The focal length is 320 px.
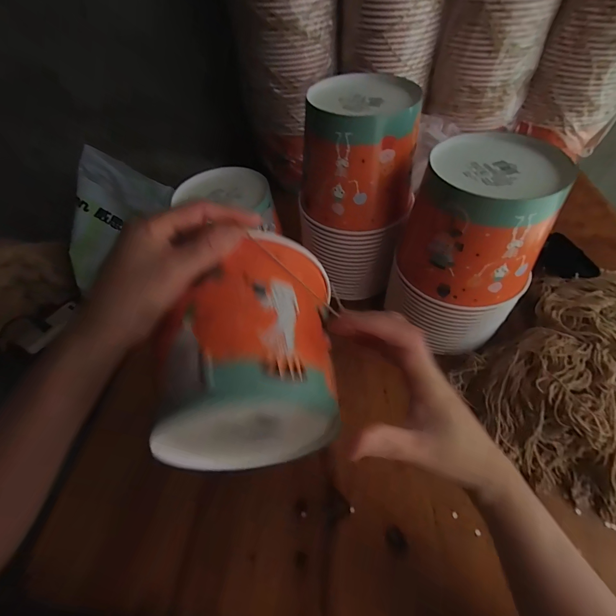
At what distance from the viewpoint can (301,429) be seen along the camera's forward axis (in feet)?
0.810

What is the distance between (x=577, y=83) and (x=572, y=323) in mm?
406

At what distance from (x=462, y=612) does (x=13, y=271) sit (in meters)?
0.996

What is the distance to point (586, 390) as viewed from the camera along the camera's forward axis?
341mm

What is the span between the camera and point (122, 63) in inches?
26.80

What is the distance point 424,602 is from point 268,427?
0.805 ft

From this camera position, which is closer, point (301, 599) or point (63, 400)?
point (63, 400)

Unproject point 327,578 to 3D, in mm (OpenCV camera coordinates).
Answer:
(19, 269, 315)

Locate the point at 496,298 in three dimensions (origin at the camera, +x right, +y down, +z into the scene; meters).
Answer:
(0.214, -0.011, 0.360)

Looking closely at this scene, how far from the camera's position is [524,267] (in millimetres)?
334

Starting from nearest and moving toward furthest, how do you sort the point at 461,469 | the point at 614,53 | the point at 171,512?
the point at 461,469, the point at 171,512, the point at 614,53

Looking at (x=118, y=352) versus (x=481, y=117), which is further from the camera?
(x=481, y=117)

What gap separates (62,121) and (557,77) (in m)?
1.236

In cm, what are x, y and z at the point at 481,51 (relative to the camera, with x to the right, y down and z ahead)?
(26.3, -38.9, 48.1)

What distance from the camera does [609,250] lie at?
1.762ft

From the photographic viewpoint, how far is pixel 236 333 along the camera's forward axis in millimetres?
197

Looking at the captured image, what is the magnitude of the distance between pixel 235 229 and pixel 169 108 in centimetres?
74.9

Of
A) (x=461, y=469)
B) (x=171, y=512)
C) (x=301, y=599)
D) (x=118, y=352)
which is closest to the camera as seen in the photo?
(x=461, y=469)

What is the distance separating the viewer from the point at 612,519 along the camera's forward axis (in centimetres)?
32.0

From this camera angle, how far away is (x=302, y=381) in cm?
20.2

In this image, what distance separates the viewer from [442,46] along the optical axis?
0.503 metres

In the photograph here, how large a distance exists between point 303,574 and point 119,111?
0.927m

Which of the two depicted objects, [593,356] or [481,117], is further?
[481,117]
